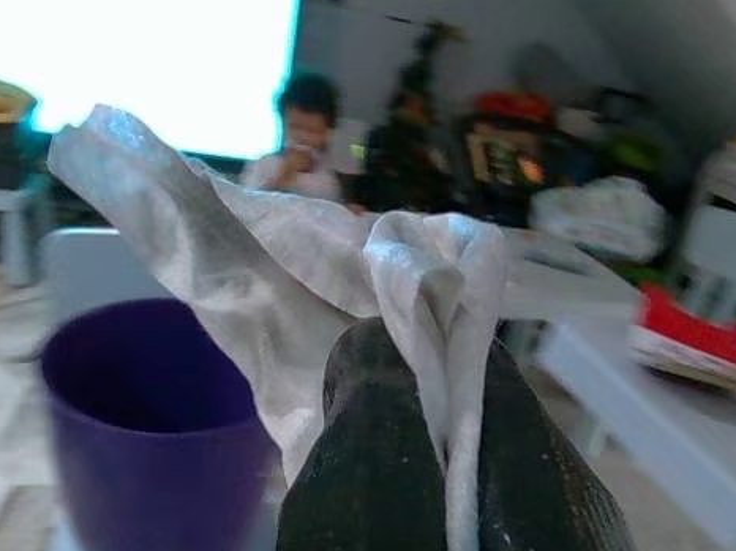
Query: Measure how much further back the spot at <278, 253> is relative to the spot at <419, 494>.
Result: Relative to the spot at <419, 494>, the spot at <278, 253> is further back by 5.6 centimetres.
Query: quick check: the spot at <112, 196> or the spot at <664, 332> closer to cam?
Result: Of the spot at <664, 332> and the spot at <112, 196>, the one nearer the lens is the spot at <112, 196>.
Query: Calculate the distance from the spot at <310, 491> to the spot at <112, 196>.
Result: Going straight from the spot at <310, 491> to the spot at <112, 196> covers 8.5 centimetres.
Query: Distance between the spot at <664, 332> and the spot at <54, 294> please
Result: The segment joining the spot at <664, 332> and the spot at <54, 294> has a length of 74.2 centimetres.
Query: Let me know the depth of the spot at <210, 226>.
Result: In camera coordinates, the spot at <210, 226> has a depth of 11.8 centimetres.
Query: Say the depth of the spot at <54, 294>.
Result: From the viewpoint of this photo, the spot at <54, 294> is 85.6 centimetres away.
